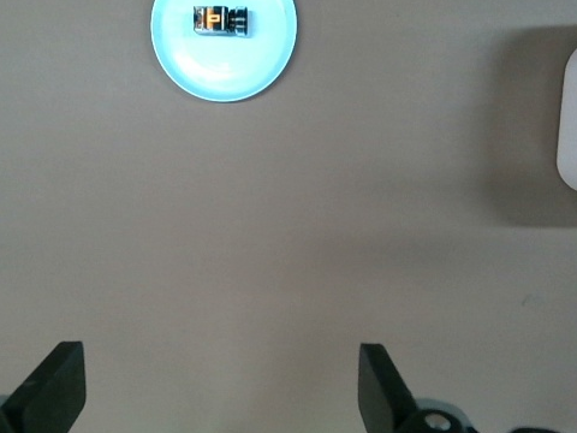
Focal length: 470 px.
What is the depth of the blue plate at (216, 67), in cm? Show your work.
True size ≈ 18.5 cm
Opposite edges: (150, 25), (296, 25)
Size in the image = 296 - 150 = 146 px
Depth = focal length × true size / size in the image = 470 × 18.5 / 146 = 59.6 cm
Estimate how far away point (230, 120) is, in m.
0.622
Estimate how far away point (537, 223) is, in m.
0.616
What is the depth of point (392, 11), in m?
0.585
